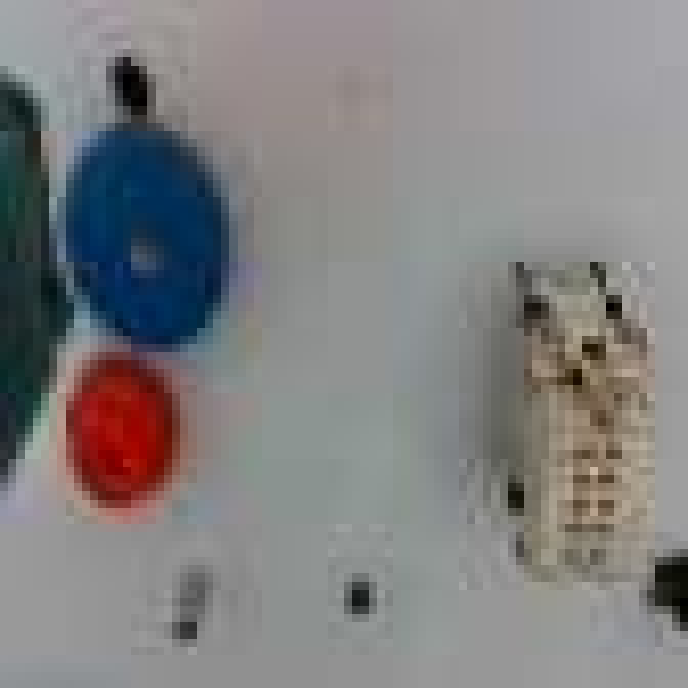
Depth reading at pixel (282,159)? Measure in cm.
I'd estimate 29.3 centimetres.

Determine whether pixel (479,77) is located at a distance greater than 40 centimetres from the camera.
No

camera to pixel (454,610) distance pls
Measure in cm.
The depth is 38.3 centimetres.

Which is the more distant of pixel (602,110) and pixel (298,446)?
I think pixel (298,446).

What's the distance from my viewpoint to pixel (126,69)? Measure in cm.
Estimated at 30.2 centimetres.

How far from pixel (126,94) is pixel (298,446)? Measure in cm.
The distance is about 21.3 centimetres.

